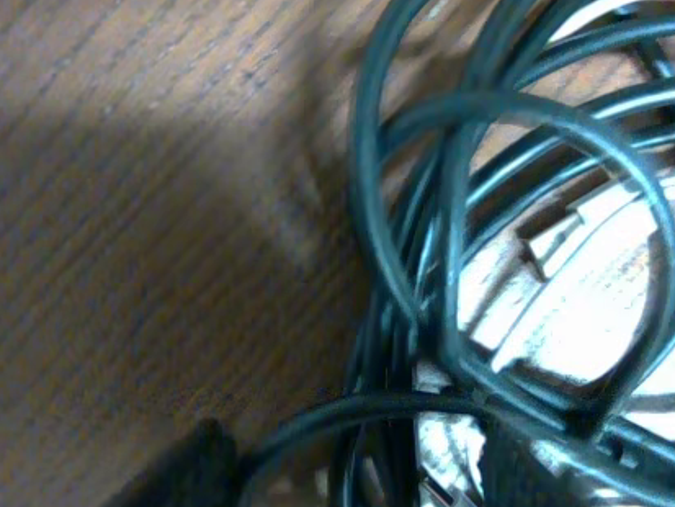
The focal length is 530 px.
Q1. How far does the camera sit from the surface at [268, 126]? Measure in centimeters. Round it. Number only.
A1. 10

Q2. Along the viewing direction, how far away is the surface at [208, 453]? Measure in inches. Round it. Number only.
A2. 3

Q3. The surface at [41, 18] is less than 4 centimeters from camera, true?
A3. No.

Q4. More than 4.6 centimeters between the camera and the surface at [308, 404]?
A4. Yes.

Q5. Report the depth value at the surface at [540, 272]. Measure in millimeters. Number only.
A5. 111

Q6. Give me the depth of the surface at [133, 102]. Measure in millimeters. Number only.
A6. 96

